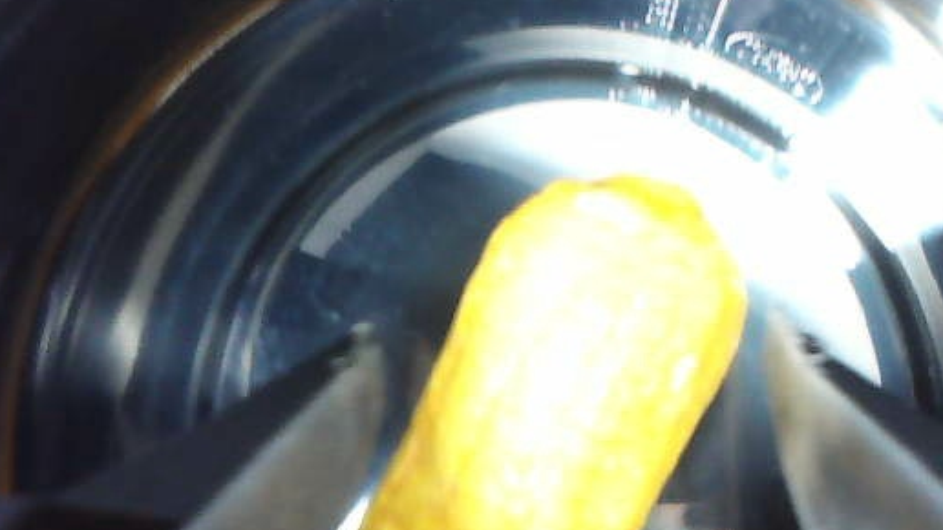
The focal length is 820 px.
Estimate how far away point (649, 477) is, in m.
0.11
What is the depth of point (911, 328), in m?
0.15
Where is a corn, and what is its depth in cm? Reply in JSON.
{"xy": [563, 395], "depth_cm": 11.1}
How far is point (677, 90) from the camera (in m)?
0.17
